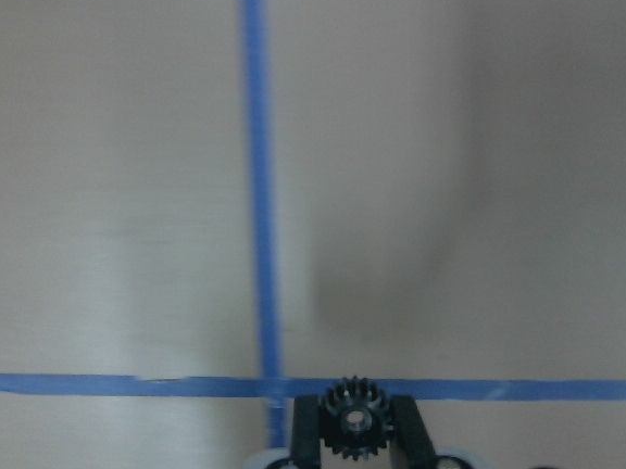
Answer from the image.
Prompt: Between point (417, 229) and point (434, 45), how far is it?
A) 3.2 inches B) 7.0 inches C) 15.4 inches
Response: A

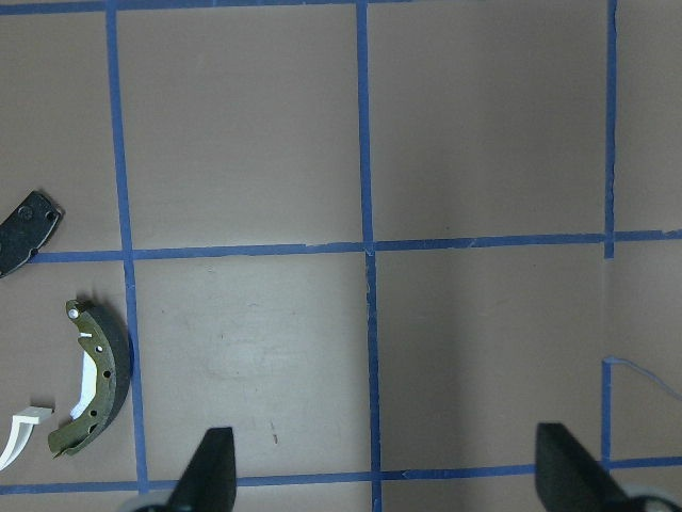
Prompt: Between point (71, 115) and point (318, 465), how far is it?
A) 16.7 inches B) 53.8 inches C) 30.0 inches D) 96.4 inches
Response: A

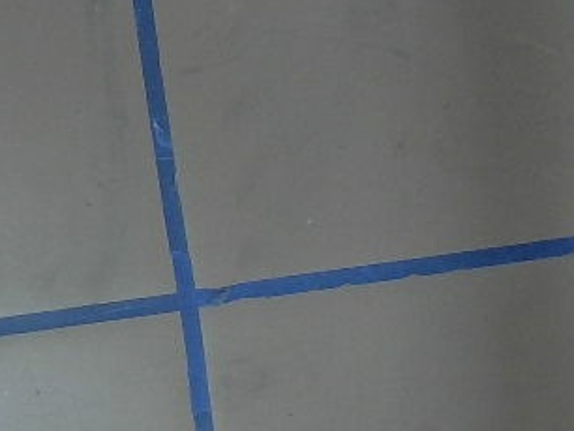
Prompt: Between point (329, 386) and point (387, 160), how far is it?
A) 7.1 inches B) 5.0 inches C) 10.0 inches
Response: B

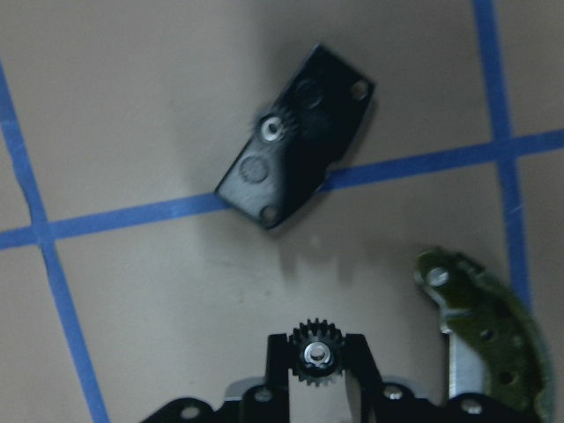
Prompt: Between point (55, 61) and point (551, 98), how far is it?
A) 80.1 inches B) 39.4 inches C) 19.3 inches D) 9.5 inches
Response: D

